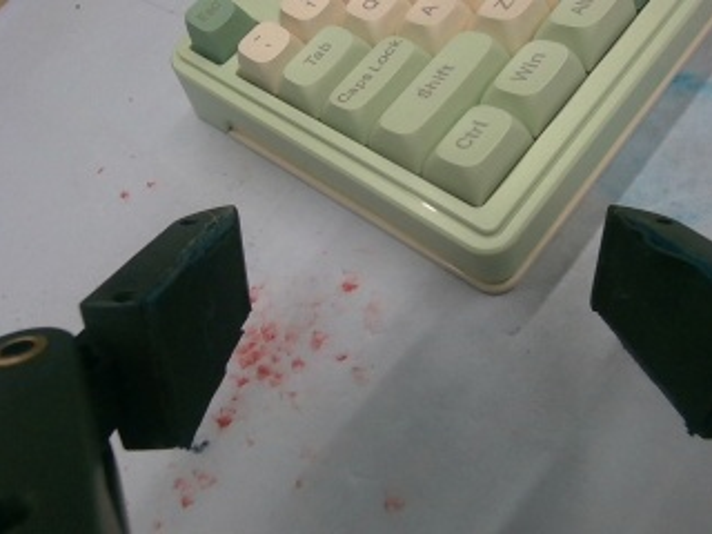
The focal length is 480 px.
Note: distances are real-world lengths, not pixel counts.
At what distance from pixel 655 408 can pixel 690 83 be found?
9.2 centimetres

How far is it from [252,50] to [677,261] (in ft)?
0.418

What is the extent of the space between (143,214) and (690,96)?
184 millimetres

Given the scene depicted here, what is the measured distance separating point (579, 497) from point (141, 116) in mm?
215

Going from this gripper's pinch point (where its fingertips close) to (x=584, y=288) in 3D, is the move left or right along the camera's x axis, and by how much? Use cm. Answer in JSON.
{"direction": "right", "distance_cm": 4.2}

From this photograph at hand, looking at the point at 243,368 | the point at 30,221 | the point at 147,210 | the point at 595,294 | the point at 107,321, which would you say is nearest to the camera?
the point at 107,321

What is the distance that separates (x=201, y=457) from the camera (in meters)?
0.133

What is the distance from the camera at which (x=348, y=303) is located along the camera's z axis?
137 mm

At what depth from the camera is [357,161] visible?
129mm

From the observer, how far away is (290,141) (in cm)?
14.2

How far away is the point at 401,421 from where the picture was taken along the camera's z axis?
117 millimetres

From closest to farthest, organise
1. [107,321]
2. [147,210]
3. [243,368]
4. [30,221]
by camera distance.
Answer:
[107,321] → [243,368] → [147,210] → [30,221]

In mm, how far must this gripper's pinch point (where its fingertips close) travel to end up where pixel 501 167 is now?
28

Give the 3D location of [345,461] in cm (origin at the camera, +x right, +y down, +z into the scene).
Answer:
(-0.2, 4.7, 11.8)

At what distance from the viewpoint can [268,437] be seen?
12.8cm

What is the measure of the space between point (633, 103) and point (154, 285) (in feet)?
0.388

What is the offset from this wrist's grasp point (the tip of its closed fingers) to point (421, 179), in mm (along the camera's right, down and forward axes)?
(2, -17, 12)

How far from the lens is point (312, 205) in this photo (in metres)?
0.158

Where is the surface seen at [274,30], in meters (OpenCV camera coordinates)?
(-0.024, -0.072, 0.148)

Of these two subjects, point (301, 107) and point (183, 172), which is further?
point (183, 172)

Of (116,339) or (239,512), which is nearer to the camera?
(116,339)

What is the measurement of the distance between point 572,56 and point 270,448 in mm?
124

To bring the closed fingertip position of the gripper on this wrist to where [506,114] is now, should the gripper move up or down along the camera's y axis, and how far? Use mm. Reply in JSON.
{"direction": "up", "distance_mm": 31}

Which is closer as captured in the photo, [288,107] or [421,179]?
[421,179]

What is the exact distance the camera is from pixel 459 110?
120mm

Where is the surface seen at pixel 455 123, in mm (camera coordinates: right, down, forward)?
(25, -36, 120)

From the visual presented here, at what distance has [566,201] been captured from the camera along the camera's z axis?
11.9 centimetres
